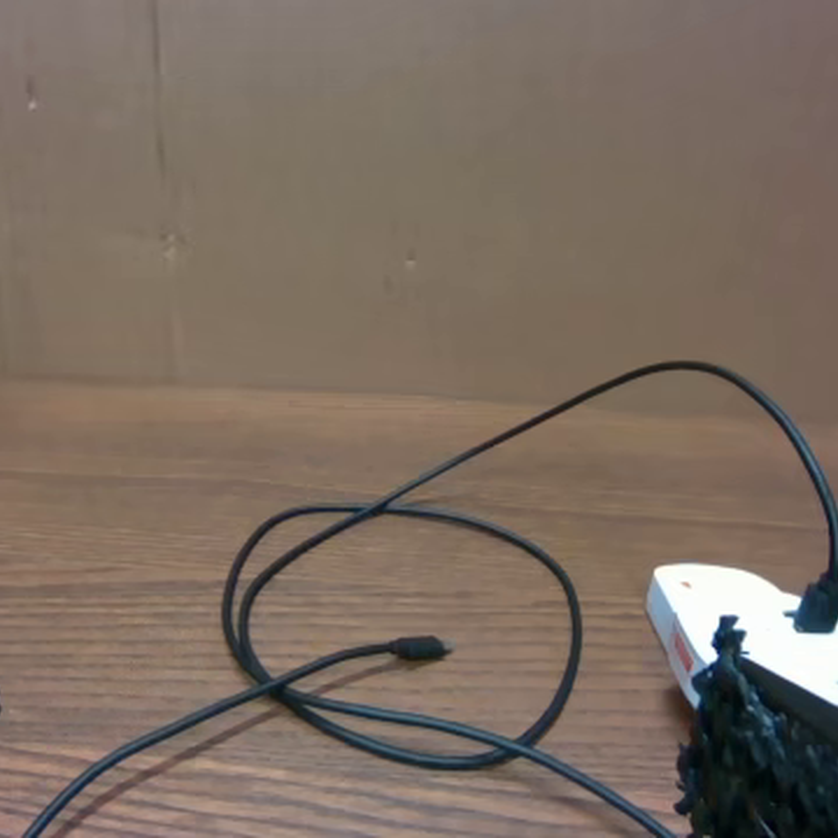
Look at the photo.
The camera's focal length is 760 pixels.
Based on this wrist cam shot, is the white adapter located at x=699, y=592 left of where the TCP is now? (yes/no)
no
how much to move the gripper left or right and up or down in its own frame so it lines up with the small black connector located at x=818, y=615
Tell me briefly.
Move the gripper 0.185 metres right and 0.120 metres down.
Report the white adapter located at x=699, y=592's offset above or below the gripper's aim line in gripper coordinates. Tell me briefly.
Go 0.156 metres down.
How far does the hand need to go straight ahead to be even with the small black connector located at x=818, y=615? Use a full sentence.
Ignoring sideways offset, the small black connector located at x=818, y=615 is ahead of the fingertips along the gripper's axis by 0.162 metres.
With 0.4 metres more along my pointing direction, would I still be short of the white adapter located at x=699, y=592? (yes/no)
no
